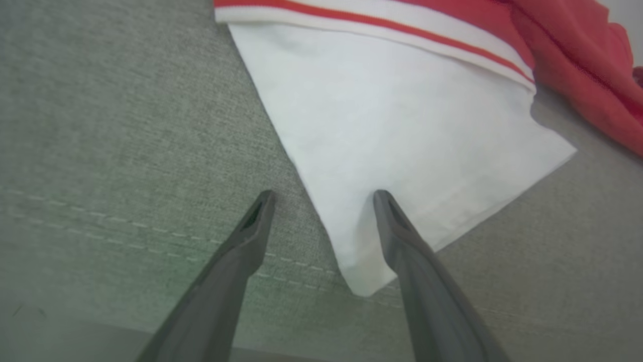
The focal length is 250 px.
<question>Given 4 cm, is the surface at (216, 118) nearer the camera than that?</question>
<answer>No.</answer>
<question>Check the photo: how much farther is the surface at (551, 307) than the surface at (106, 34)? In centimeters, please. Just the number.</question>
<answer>5.9</answer>
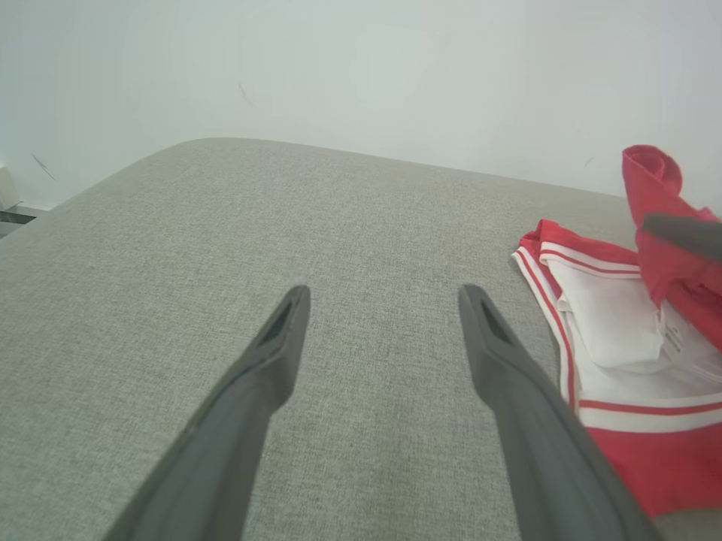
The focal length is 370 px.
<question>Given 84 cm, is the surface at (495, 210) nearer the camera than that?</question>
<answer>Yes.</answer>
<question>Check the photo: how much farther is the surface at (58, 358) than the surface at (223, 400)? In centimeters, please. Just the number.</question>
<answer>12.4</answer>
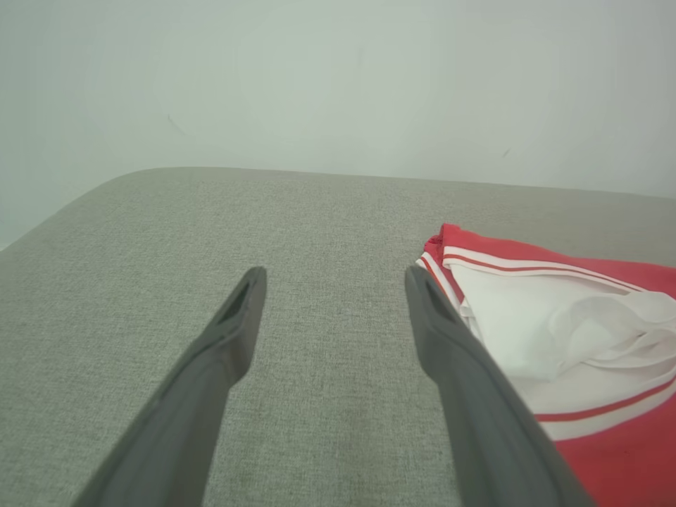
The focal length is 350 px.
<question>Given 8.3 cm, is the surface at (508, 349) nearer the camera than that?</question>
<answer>No.</answer>
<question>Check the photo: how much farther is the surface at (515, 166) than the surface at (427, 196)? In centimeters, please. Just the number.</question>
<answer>22.8</answer>
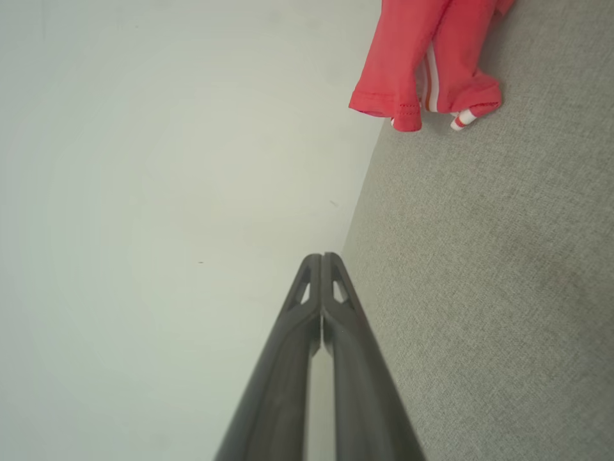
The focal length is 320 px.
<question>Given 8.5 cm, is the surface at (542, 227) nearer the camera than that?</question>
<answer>No.</answer>
